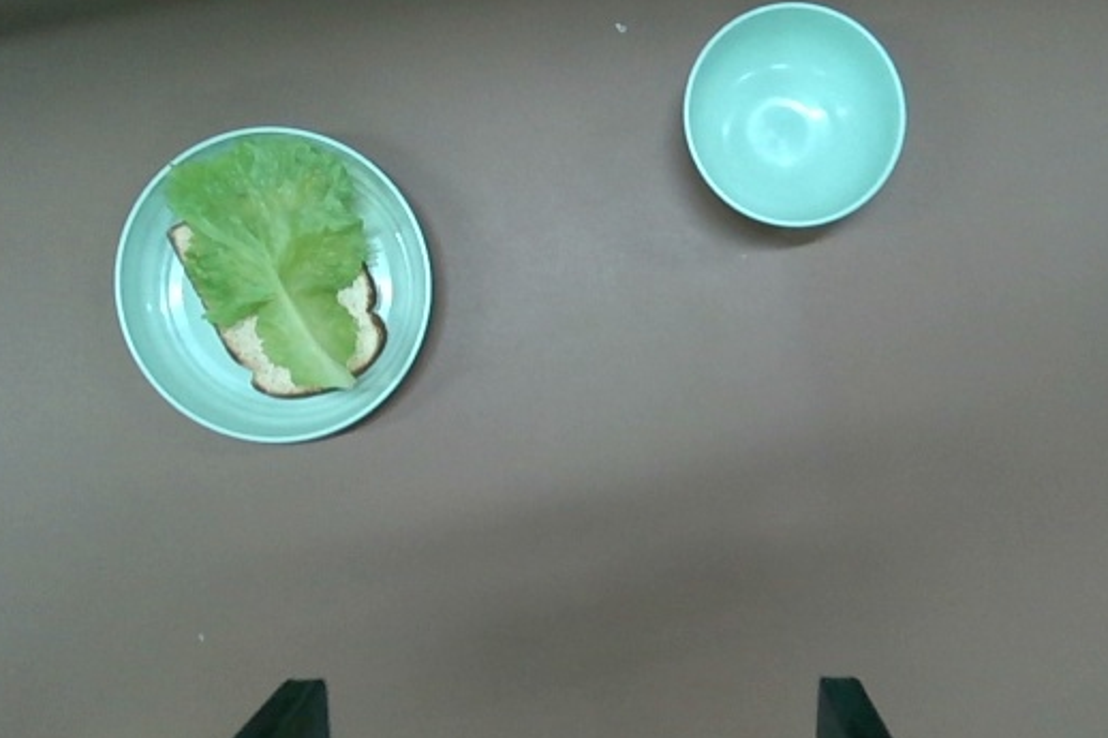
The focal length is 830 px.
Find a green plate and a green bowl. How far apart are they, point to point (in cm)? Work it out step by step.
Green plate: pixel (180, 354), depth ≈ 53.8 cm
Green bowl: pixel (794, 108), depth ≈ 53.9 cm
Gap in the image plane ≈ 43.2 cm
Depth gap = 53.9 − 53.8 = 0.1 cm
Total distance = √(gap in the image plane² + depth gap²) = √(43.2² + 0.1²) = 43.2 cm
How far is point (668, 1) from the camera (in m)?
0.545
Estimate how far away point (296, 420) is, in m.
0.540
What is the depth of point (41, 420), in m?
0.550
